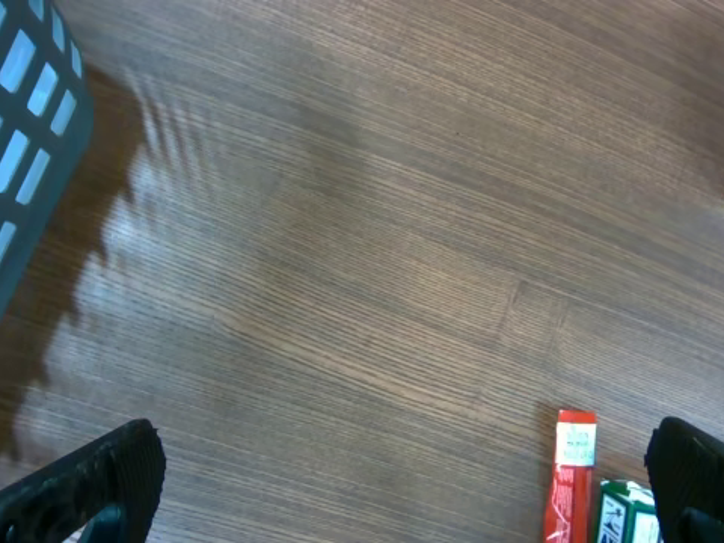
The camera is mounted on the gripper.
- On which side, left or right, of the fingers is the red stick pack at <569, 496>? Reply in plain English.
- Right.
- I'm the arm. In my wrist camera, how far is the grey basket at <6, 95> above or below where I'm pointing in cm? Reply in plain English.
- Estimate: 5.1 cm up.
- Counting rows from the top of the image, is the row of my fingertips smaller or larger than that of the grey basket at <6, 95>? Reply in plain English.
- The row number is larger for the fingertips.
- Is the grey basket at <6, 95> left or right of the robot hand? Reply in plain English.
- Confirmed: left.
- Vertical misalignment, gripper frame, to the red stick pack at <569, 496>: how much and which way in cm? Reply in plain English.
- Shift 18.8 cm down to line up.
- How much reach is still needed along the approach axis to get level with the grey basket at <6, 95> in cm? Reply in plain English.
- Estimated 12.9 cm.
